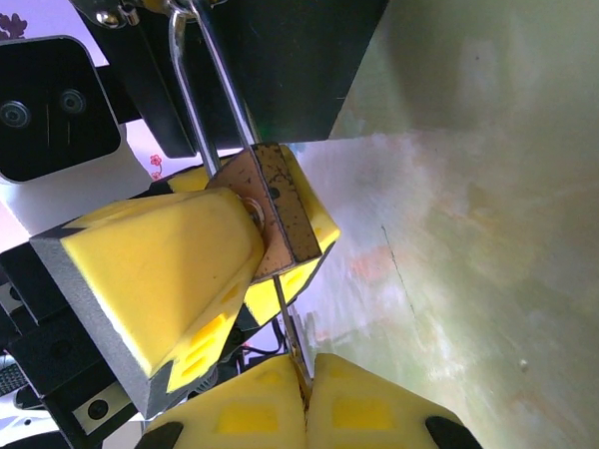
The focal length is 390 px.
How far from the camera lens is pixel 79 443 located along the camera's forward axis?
0.121 meters

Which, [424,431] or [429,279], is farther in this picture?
[429,279]

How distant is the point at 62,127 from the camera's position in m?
0.132

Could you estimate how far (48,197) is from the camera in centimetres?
13.2

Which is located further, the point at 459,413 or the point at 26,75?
the point at 26,75

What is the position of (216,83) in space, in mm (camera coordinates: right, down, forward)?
(-28, -47, 128)

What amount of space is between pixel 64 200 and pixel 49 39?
0.054 meters

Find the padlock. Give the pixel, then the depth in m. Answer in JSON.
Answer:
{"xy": [279, 208], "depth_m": 0.080}

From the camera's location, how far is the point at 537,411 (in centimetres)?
7.0

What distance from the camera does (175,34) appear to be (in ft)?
0.326

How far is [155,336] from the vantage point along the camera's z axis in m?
0.077

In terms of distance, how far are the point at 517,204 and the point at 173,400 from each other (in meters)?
0.097

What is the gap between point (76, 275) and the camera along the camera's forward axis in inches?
3.15

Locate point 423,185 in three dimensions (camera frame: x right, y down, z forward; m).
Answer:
(0.034, -0.011, 0.105)

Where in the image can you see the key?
(287, 320)

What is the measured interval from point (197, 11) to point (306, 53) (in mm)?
47

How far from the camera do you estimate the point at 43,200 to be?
13.1 cm

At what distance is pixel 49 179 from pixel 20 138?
0.015 m

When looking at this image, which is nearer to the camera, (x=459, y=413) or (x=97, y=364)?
(x=459, y=413)
